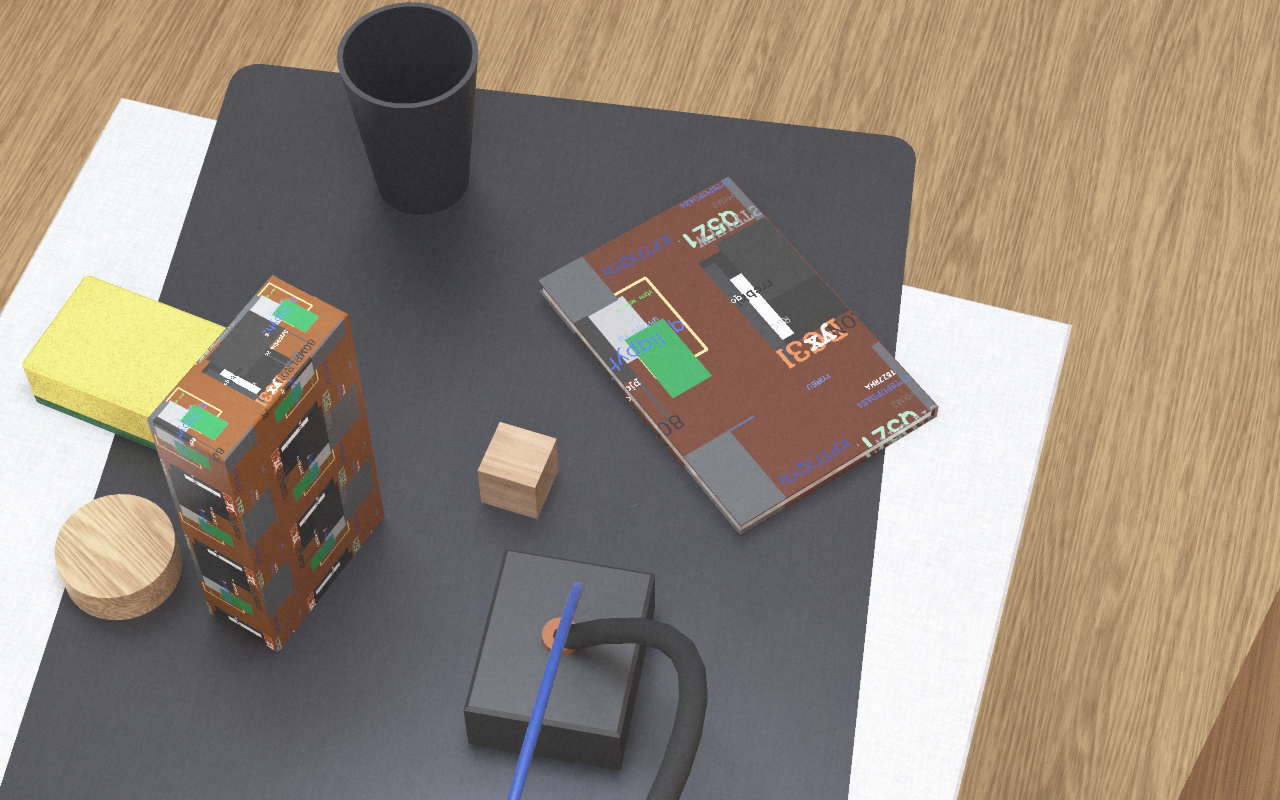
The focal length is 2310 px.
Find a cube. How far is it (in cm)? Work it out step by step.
Position in the image: (518, 470)
Edge pixels: (506, 509), (529, 431)
Size in pixels = √((529 - 506)² + (509 - 431)²) = 81 px
Actual size ≈ 4.1 cm
Depth = focal length · actual size / size in pixels = 2310 · 4.1 / 81 = 116.9 cm
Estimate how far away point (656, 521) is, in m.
1.157
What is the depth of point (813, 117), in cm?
232.6
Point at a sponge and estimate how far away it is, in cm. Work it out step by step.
Position in the image: (115, 357)
Edge pixels: (92, 424), (143, 296)
Size in pixels = √((143 - 92)² + (424 - 296)²) = 138 px
Actual size ≈ 7.1 cm
Depth = focal length · actual size / size in pixels = 2310 · 7.1 / 138 = 118.8 cm
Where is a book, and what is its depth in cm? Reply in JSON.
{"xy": [736, 354], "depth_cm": 120.0}
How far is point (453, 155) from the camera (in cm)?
122.7
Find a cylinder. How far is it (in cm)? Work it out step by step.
Position in the image: (118, 557)
Edge pixels: (98, 498), (137, 615)
Size in pixels = √((137 - 98)² + (615 - 498)²) = 123 px
Actual size ≈ 6.3 cm
Depth = focal length · actual size / size in pixels = 2310 · 6.3 / 123 = 118.3 cm
